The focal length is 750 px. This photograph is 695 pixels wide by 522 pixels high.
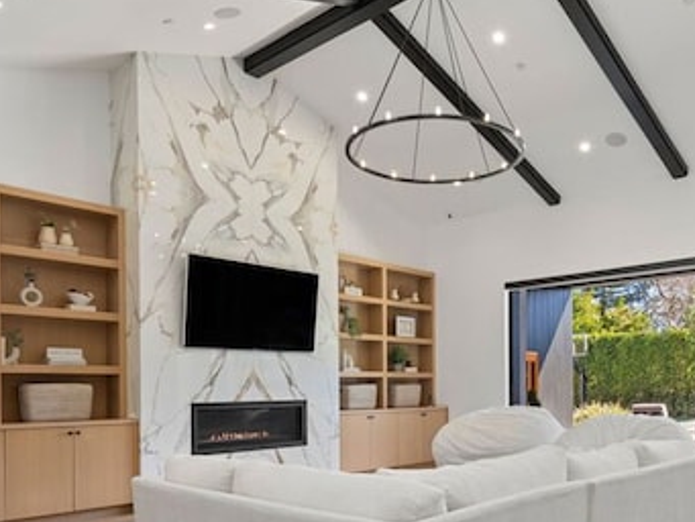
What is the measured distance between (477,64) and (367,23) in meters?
1.11

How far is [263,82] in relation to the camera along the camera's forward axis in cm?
831

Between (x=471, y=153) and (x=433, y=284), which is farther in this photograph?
(x=433, y=284)

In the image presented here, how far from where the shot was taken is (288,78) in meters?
8.34

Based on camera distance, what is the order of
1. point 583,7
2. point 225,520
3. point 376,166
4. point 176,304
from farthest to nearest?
1. point 376,166
2. point 176,304
3. point 583,7
4. point 225,520

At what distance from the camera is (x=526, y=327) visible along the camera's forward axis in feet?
32.4

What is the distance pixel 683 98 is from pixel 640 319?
293 inches

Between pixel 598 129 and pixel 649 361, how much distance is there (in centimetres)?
590

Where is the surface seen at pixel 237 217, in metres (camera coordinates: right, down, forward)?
(-1.10, -0.44, 7.88)

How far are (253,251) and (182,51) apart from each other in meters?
2.04

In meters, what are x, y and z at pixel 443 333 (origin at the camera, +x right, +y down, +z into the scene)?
(1.35, 1.02, 10.33)

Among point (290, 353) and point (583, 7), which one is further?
point (290, 353)

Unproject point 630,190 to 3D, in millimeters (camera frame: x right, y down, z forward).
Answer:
(3268, -816, 8295)

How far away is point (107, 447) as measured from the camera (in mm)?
6726

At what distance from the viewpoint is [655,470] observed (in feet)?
11.5

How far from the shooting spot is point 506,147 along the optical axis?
8093 millimetres

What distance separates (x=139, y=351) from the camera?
23.0 ft

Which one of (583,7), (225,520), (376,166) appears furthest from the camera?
(376,166)

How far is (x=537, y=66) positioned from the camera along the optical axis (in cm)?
701

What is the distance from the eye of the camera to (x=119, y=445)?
22.3 feet

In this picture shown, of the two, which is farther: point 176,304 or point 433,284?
point 433,284

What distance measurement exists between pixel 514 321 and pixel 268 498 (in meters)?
7.20

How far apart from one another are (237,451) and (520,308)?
4238mm
